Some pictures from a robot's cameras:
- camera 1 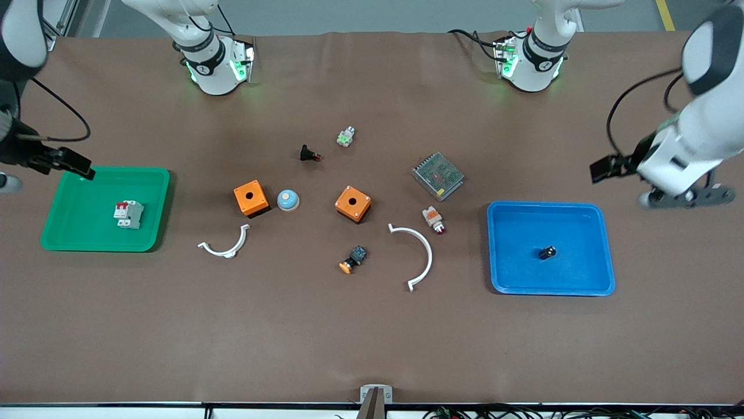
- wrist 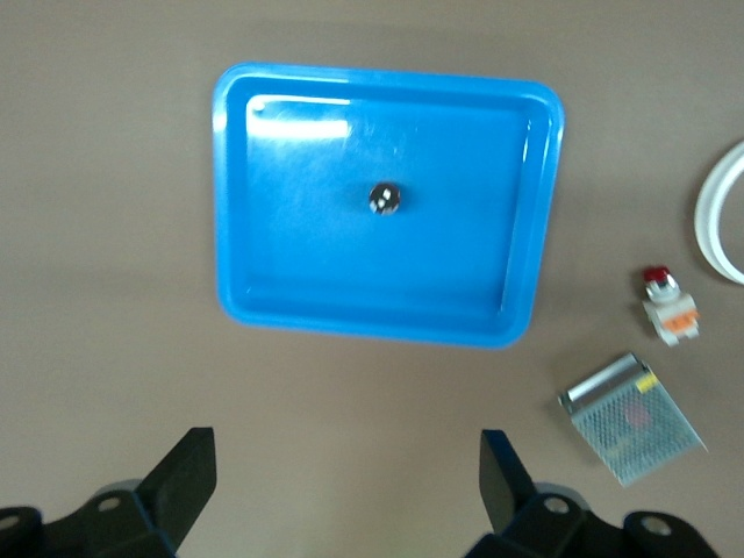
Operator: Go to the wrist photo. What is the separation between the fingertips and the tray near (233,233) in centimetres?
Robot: 35.6 cm
